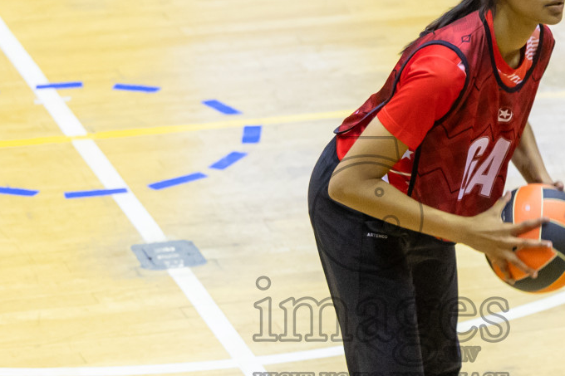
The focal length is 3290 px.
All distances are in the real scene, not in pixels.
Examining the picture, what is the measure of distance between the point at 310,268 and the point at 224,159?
147 centimetres

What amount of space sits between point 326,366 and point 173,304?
77cm

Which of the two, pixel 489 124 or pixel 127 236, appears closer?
pixel 489 124

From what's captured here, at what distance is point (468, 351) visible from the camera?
10.4 meters

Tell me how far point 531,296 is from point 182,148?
7.44ft

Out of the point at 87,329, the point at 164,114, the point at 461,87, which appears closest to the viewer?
the point at 461,87

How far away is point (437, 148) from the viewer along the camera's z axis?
718 centimetres

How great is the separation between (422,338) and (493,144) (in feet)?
2.43

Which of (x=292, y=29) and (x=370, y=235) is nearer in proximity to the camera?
(x=370, y=235)

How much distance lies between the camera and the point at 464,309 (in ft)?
35.7

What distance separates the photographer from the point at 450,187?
731 cm

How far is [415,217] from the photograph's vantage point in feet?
22.9

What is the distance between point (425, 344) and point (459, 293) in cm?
323

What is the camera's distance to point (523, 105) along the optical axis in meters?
7.35

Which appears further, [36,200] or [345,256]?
[36,200]

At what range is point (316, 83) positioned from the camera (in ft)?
45.5

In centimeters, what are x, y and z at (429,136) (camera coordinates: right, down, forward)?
(32, -11, 717)

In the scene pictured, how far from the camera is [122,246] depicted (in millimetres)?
11473

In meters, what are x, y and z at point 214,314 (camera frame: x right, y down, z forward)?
(-0.22, 0.41, 10.72)

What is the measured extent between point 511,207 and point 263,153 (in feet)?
17.8

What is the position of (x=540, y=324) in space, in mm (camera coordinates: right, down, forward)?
(838, 443, 10675)

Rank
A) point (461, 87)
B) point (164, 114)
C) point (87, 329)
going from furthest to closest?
point (164, 114) > point (87, 329) > point (461, 87)

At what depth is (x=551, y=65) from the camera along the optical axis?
1395 centimetres
